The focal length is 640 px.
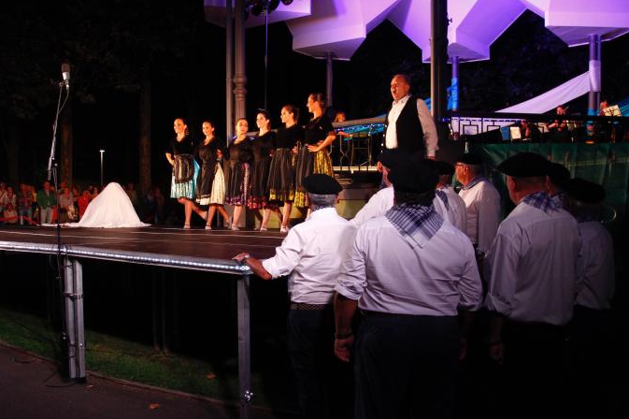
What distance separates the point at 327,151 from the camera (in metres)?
9.11

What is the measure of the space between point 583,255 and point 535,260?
619 millimetres

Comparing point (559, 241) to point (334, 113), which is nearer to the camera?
point (559, 241)

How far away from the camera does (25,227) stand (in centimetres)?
1228

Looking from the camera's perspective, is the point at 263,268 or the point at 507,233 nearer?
the point at 507,233

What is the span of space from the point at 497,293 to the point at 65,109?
67.0ft

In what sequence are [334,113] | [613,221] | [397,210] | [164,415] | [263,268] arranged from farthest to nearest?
[334,113] → [613,221] → [164,415] → [263,268] → [397,210]

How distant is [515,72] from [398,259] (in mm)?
22619

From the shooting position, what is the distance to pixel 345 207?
10093 mm

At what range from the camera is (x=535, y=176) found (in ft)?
13.2

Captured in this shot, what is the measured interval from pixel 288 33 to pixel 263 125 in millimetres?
21214

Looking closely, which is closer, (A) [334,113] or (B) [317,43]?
(A) [334,113]

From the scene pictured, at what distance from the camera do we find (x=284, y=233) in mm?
9066

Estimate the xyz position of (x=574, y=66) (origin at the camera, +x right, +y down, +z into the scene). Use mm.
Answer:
(9275, -5091, 23182)

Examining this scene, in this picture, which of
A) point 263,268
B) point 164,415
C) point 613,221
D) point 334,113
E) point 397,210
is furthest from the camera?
point 334,113

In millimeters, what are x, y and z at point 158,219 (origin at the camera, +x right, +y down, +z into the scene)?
(-5055, 318, 20514)

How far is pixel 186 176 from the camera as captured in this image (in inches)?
436

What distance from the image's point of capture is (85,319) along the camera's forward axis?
10.7 m

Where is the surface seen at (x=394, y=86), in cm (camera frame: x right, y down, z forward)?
(92, -142, 740)

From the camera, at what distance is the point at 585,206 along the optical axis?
451 centimetres

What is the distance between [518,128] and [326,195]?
1011cm

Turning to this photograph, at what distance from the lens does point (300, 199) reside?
30.1 ft

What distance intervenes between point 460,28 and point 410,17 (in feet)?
5.92
